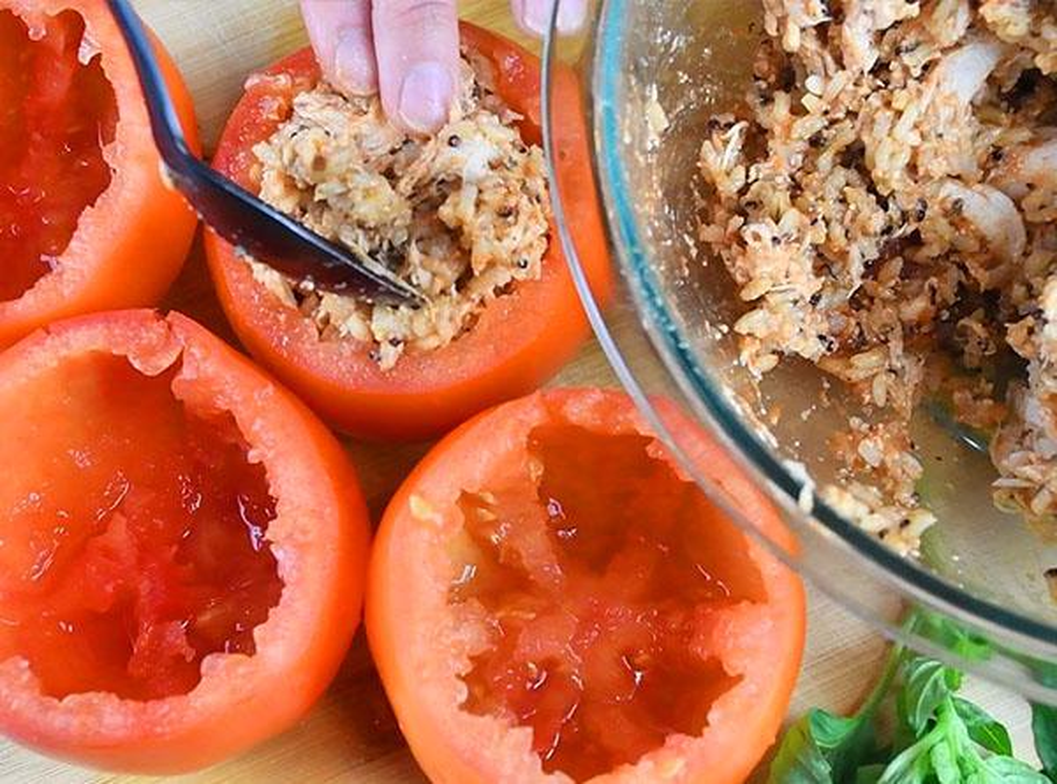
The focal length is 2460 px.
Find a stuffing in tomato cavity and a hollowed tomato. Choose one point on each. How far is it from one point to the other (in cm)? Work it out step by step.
Stuffing in tomato cavity: pixel (409, 210), depth ≈ 51.9 cm
Hollowed tomato: pixel (474, 355), depth ≈ 51.8 cm
Offset in the image plane ≈ 3.3 cm
Depth offset = 51.9 - 51.8 = 0.1 cm
Straight-line distance = √(offset in the image plane² + depth offset²) = √(3.3² + 0.1²) = 3.3 cm
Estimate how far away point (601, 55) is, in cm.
47.0
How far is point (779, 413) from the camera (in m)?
0.50
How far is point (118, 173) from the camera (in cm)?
52.6
